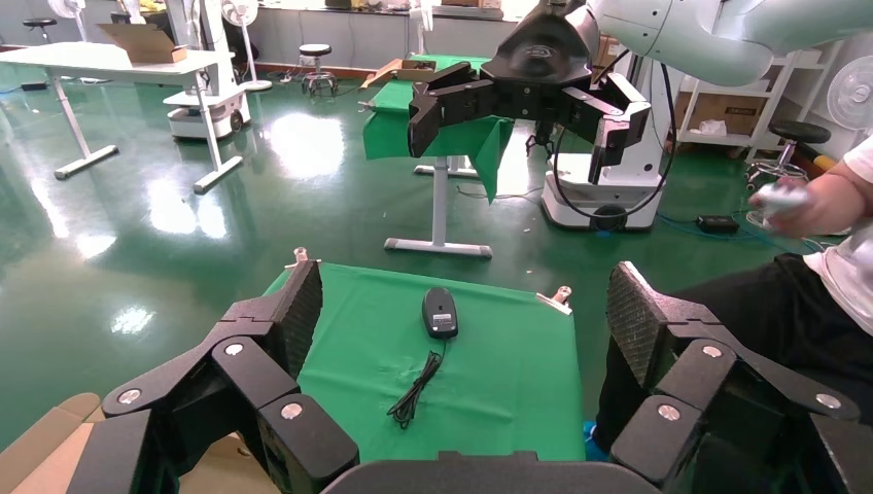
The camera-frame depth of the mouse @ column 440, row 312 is 0.945 meters.
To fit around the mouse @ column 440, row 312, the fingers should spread 0.072 meters.
